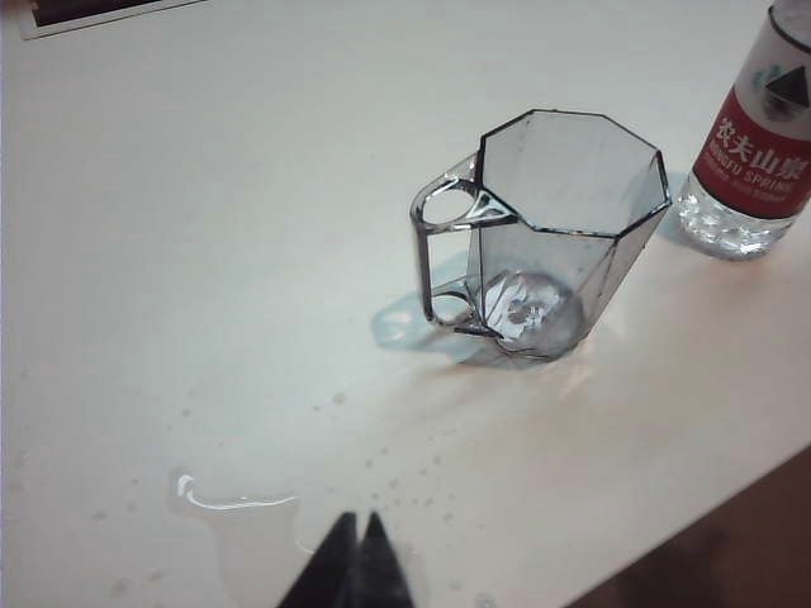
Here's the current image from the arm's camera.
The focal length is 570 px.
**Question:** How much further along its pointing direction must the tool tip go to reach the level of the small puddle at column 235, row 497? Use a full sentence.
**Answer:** Ignoring sideways offset, the small puddle at column 235, row 497 is ahead of the fingertips along the approach axis by 119 millimetres.

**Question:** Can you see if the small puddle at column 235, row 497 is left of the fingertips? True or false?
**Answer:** true

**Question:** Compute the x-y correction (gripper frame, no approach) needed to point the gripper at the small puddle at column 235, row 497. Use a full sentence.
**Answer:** To center the small puddle at column 235, row 497 on the tool axis, the gripper moves 73 millimetres to the left and 121 millimetres down.

